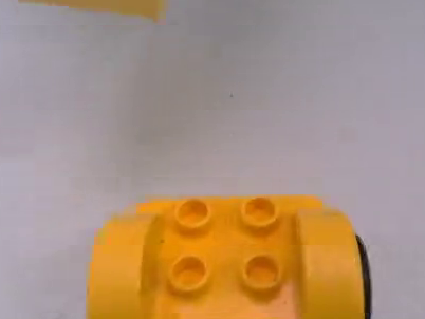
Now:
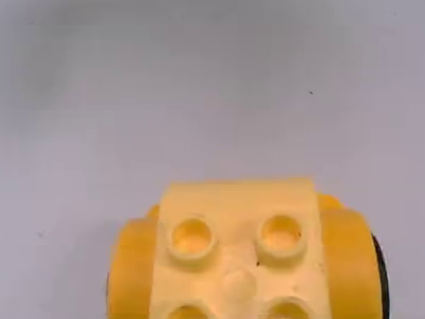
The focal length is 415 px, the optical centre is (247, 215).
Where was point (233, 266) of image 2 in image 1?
moved
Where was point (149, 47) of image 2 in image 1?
[88, 49]
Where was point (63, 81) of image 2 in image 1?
[1, 78]
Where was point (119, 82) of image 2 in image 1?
[54, 80]
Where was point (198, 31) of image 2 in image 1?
[136, 36]
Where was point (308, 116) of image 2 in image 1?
[227, 112]
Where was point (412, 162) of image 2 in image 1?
[320, 153]
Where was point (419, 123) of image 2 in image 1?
[331, 119]
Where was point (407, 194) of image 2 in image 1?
[311, 182]
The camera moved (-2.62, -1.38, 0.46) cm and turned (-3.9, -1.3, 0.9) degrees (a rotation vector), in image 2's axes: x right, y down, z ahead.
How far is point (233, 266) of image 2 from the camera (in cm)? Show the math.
In image 1: it moved, so can't triangulate
Depth by eye: about 7.7 cm
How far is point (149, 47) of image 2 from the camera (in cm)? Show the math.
In image 1: (88, 49)
Lens distortion: small
With the camera's turn undone = (88, 49) rotated by (3.9, 1.3, -0.9) degrees = (91, 19)
Shift in x = 91 - 149 = -58 px
Pixels from centre = 91 - 247 = -156 px
Depth = (focal length * move right - pixels from centre * move ahead) / shift = (415 * (-2.62) - (-156) * 0.46) / (-58) = (-1087.3 - (-71.76)) / (-58) = -1015.54 / (-58) = 17.5 cm
